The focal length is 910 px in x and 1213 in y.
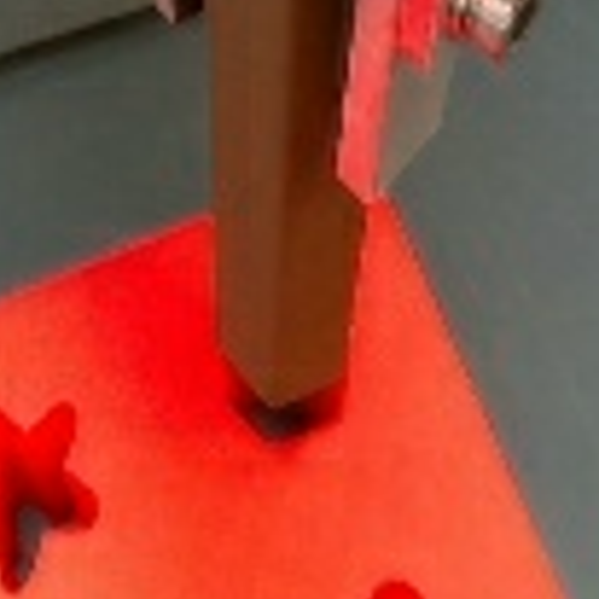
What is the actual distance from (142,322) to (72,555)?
1.96 inches

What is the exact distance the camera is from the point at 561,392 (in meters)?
0.297

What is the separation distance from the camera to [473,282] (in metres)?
0.311

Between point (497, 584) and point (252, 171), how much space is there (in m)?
0.109

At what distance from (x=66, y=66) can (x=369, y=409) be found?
0.565ft

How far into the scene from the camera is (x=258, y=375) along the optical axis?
193 mm

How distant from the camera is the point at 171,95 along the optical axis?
336 millimetres

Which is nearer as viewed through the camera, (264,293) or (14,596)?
(264,293)

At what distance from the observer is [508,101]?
1.125 ft

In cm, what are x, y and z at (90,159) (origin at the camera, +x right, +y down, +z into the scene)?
(-7.6, -3.8, 32.3)

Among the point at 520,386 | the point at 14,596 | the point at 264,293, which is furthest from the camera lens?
the point at 520,386

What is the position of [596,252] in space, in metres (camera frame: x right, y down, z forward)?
(0.101, -0.012, 0.318)

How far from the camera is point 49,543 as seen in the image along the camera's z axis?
21.7 centimetres

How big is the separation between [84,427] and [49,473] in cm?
1.5

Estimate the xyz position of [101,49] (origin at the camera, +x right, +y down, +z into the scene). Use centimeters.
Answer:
(-7.6, -7.2, 34.4)

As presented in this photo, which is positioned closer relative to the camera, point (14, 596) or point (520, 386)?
point (14, 596)

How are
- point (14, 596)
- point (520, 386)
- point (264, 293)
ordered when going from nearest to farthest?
point (264, 293) → point (14, 596) → point (520, 386)

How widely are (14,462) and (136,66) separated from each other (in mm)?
146

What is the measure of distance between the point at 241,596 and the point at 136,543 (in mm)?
27

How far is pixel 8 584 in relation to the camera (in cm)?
21.9

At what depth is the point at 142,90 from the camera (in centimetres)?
33.7

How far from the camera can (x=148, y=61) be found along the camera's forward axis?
0.343 m
